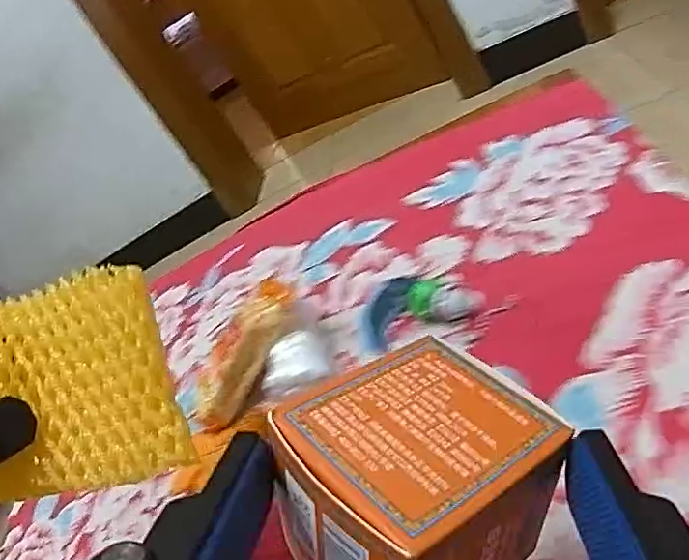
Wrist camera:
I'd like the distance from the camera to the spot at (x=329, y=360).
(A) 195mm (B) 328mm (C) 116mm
B
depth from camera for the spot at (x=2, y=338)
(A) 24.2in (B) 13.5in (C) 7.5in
C
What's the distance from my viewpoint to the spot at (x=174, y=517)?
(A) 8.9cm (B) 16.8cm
A
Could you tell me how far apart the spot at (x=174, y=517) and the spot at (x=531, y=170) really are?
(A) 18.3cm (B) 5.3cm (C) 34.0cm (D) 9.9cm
C
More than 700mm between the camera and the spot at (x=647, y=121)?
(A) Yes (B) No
A
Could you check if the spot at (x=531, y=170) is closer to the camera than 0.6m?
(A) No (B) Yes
B
